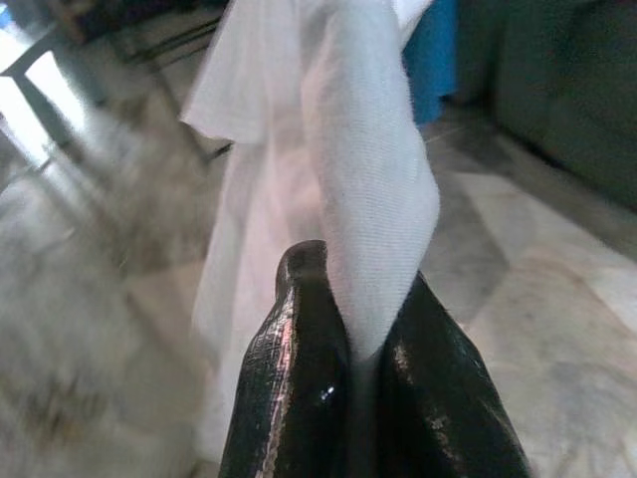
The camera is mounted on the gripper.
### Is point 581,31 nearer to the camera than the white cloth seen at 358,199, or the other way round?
The white cloth seen at 358,199.

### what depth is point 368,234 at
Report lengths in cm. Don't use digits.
Six centimetres.

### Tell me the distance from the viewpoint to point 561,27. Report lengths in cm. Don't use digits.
Eighty-four centimetres.

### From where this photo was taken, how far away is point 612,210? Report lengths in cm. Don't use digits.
Ninety-three centimetres.

